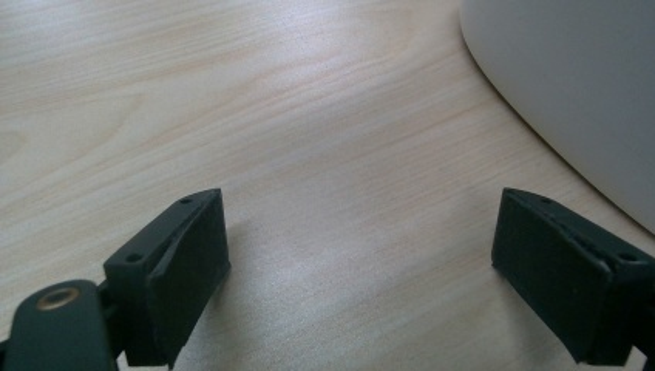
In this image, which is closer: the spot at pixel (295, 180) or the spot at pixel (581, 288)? The spot at pixel (581, 288)
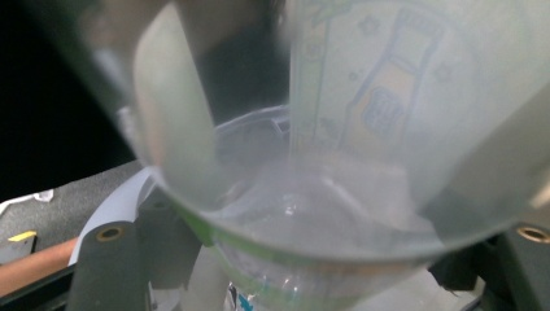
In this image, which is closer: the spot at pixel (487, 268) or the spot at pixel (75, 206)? The spot at pixel (487, 268)
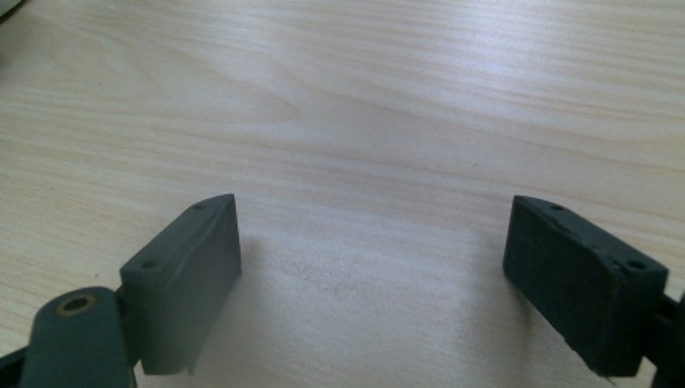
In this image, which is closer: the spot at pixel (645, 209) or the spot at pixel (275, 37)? The spot at pixel (645, 209)
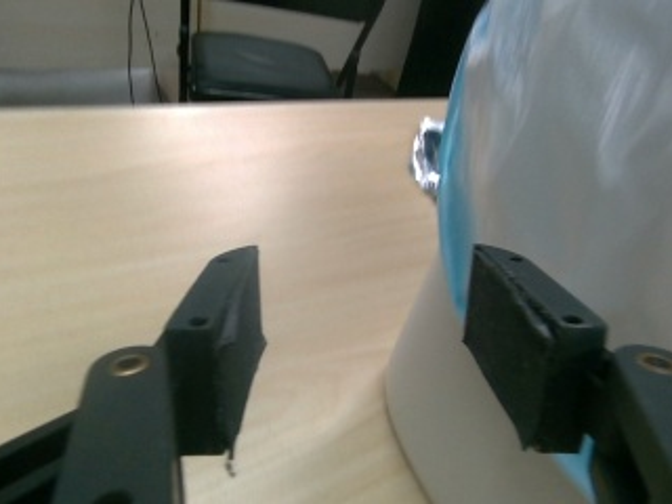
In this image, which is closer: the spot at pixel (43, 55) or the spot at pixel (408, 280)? The spot at pixel (408, 280)
